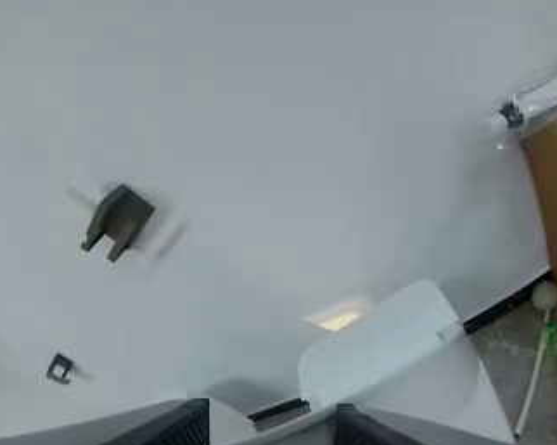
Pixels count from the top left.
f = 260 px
I need to know which of the spot at pixel 296,310 and the spot at pixel 339,130 is farther from the camera. spot at pixel 296,310
How much distance lies between the spot at pixel 37,291 and the spot at pixel 194,245, point to point, in inches? Leave out the unit. 30.2
which is deeper the spot at pixel 177,123 or the spot at pixel 125,376 spot at pixel 125,376
Tell me the distance from the viewpoint to the spot at pixel 286,361. Answer in inches. Leave out the unit. 35.0
Tell me the distance between the spot at pixel 286,361 and the spot at pixel 125,376. Answer in inches. Leave out the unit. 33.7
Please determine whether the spot at pixel 194,245 is closer to the camera than the spot at pixel 37,291. Answer yes or no. yes
What's the straight distance from the spot at pixel 296,310 over to the spot at pixel 177,123, in inches? Leave out the unit. 23.3
